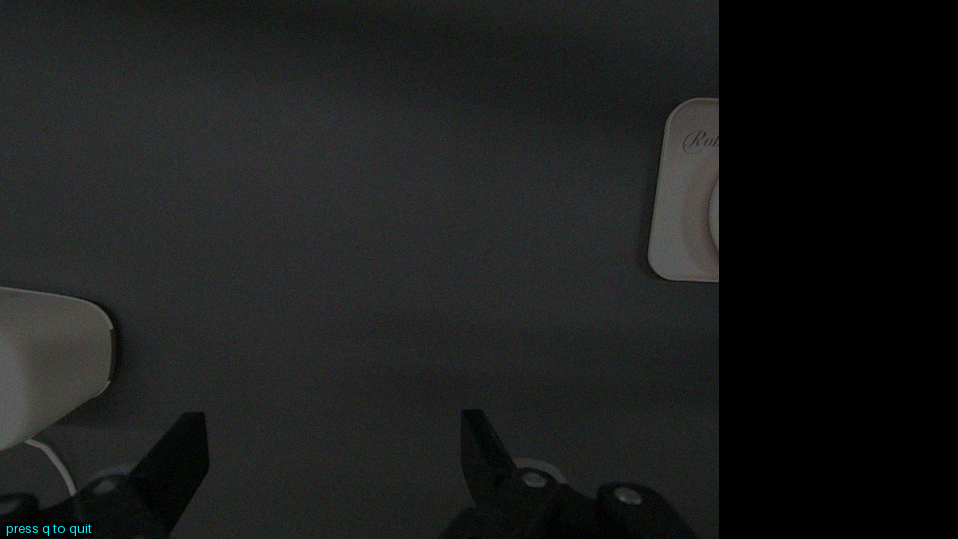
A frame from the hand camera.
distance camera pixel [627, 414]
0.583 m
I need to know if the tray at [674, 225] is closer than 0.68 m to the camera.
Yes
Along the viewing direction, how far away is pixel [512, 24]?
0.512 m
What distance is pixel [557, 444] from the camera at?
0.590 m
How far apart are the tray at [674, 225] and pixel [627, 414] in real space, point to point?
0.257 m
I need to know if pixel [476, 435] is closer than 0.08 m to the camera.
No
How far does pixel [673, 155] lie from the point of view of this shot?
0.523 m
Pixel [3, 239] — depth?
0.559 m
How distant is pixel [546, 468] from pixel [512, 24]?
0.576 m
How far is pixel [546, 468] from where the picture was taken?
0.595 m
